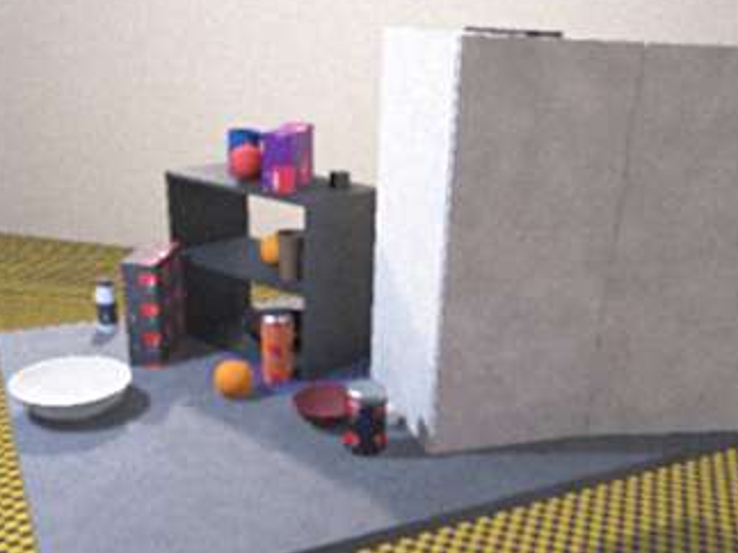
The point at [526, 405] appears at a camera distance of 132 centimetres.
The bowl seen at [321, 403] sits 143 centimetres from the camera.
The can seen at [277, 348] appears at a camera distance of 150 centimetres.
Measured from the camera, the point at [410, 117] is 130 centimetres away.
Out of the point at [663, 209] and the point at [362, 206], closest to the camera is the point at [663, 209].
